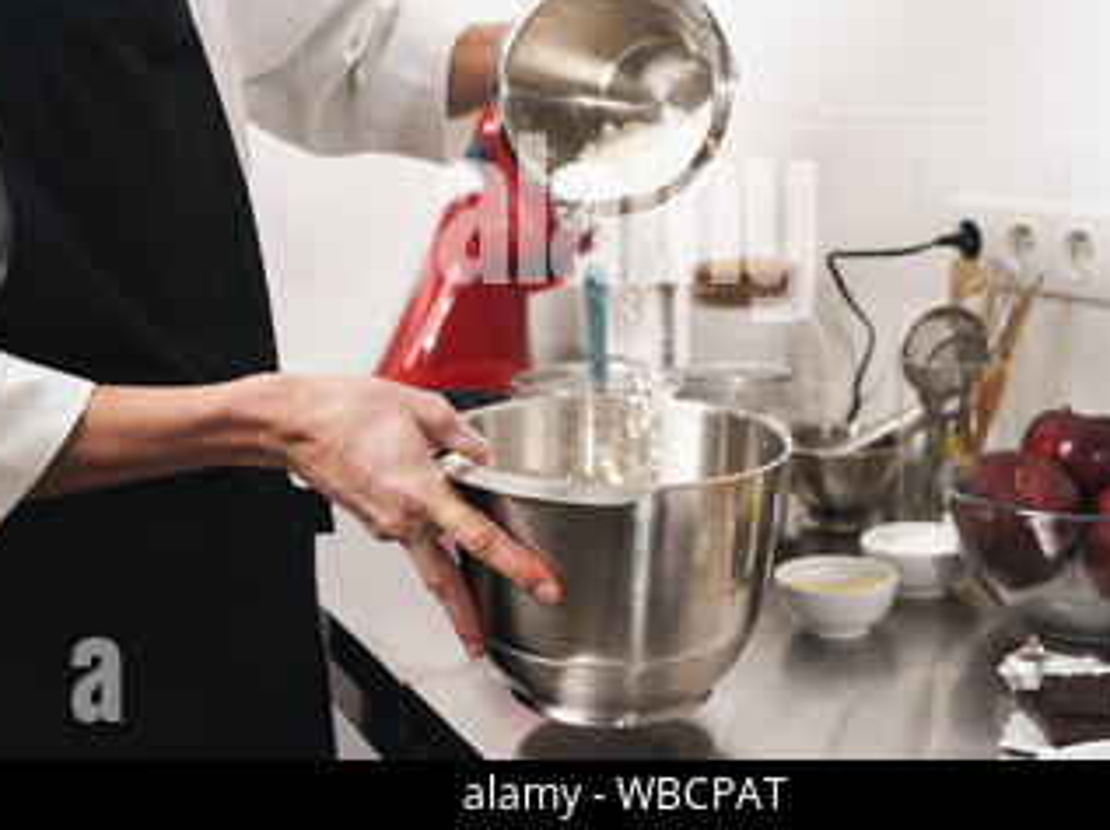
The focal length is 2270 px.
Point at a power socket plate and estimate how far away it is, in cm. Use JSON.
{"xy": [1090, 250], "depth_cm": 197.9}
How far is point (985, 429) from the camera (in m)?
2.022
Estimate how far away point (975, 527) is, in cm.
177.7
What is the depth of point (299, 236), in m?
2.542
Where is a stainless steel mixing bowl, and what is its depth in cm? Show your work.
Position in the image: (625, 555)
Opposite edges: (586, 723), (670, 404)
Apparent size = √((670 - 586)² + (723 - 404)²) = 330 px
Real size ≈ 23.0 cm
Depth = focal length · real size / apparent size = 2270 · 23.0 / 330 = 158.2 cm
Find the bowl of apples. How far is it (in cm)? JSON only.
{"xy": [1087, 527], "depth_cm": 174.1}
